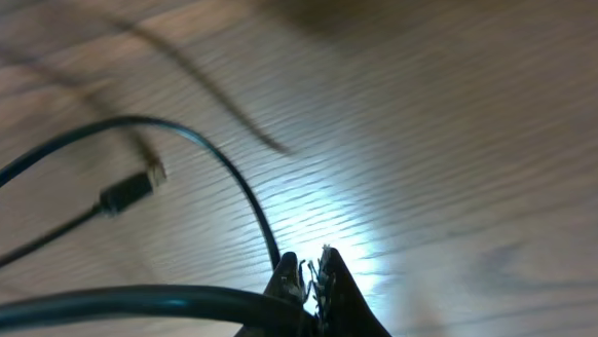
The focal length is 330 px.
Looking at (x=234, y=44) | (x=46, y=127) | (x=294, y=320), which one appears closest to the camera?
(x=294, y=320)

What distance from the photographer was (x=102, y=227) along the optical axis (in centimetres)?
22.0

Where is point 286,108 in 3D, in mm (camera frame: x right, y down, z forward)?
(-7, -34, 187)

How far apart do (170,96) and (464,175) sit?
0.176 metres

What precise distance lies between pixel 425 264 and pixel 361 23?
0.152 metres

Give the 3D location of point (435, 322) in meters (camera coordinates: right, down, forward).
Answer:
(0.094, 0.106, 0.228)

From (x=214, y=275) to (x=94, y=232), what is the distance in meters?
0.084

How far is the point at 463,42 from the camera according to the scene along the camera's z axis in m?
0.170

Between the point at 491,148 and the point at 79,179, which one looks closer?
the point at 491,148

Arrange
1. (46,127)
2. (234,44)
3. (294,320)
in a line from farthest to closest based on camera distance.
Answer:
(46,127) → (234,44) → (294,320)

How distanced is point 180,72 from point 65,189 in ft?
0.361

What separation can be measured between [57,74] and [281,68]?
0.128 m

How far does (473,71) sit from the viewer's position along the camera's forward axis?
17.4 cm

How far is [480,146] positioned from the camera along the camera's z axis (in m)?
0.187

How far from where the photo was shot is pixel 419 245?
21.0 cm

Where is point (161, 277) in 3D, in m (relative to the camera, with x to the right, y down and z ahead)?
(-0.094, 0.075, 0.231)

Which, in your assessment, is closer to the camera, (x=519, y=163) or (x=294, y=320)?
(x=294, y=320)

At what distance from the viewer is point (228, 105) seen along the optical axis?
18.8 cm

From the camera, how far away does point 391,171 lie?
195 millimetres

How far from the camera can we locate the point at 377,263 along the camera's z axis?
0.709ft

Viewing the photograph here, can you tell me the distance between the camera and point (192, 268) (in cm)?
22.7

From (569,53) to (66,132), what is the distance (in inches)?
11.17
